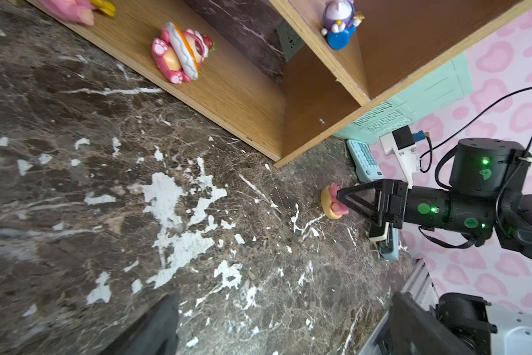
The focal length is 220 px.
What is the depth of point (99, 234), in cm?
18.5
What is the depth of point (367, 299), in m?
0.420
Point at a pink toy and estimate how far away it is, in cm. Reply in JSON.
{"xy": [182, 49], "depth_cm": 22.9}
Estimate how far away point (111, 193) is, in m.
0.200
